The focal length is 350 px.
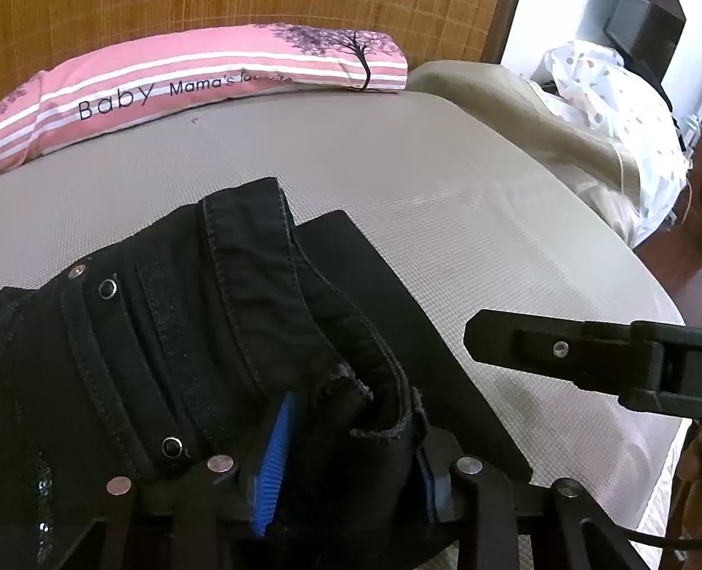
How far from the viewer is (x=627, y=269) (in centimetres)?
32.7

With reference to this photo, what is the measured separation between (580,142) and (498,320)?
69.4 centimetres

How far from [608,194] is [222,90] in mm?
728

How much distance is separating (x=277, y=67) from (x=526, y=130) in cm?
49.1

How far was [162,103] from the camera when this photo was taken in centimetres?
32.2

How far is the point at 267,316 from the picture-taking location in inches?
5.12

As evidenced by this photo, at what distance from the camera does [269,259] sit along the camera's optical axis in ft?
0.472

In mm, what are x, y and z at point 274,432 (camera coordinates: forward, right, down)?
(86, -21, 40)

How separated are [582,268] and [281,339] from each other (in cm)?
32.0

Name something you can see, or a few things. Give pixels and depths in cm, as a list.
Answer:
- pink striped pillow [207,76]: 33.2 cm
- beige blanket [536,120]: 56.2 cm
- grey mattress [396,166]: 33.7 cm

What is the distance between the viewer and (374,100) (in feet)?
1.525

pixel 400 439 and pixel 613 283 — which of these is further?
pixel 613 283

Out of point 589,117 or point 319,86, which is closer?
point 319,86

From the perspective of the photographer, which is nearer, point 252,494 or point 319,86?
point 252,494

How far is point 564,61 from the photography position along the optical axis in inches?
29.23

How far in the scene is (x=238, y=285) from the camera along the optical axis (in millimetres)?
135

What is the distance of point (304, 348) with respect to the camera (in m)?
0.124

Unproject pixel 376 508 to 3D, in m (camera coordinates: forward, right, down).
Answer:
(0.077, 0.007, 0.058)
